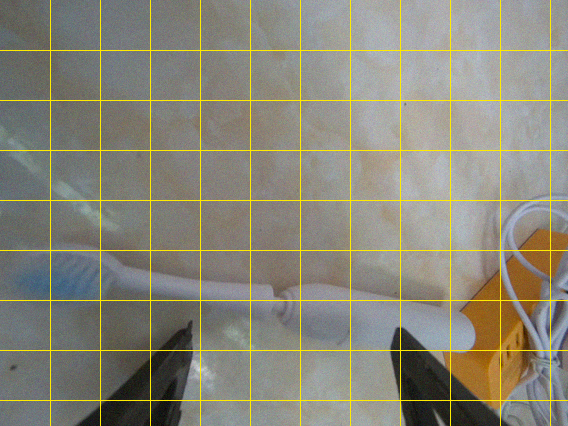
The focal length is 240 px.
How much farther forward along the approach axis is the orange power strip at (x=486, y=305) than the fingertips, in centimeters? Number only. 7.0
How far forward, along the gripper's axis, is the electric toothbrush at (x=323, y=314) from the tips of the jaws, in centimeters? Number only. 1.3
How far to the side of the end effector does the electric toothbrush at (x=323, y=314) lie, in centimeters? 1.4 to the right
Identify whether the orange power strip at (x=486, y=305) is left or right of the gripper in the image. right
